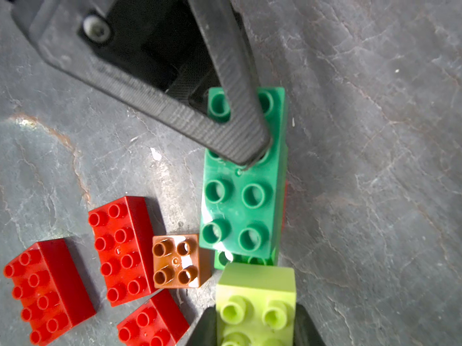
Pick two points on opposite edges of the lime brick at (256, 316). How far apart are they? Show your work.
Physical size ≈ 2.9 cm
Edge pixels: (218, 313), (294, 319)
Size in the image = √((294 − 218)² + (319 − 313)²) = 76 px
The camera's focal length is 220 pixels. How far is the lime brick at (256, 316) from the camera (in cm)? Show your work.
Distance from the camera = focal length × physical size ÷ size in the image = 220 × 2.9 ÷ 76 = 8.4 cm
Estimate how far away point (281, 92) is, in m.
0.084
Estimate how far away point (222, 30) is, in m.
0.070
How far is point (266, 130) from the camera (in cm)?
7.7
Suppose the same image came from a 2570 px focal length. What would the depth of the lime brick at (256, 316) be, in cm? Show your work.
Distance from the camera = focal length × physical size ÷ size in the image = 2570 × 2.9 ÷ 76 = 98.1 cm
